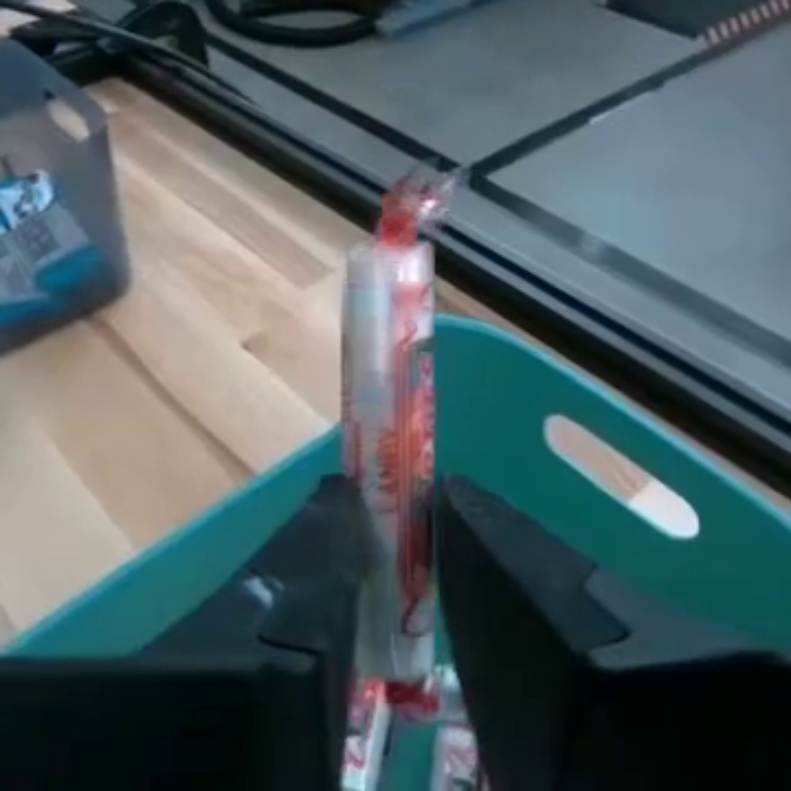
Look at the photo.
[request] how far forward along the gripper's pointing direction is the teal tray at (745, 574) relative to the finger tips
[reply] 4.4 centimeters
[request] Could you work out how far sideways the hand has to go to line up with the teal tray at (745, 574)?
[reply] 8.2 centimeters to the right
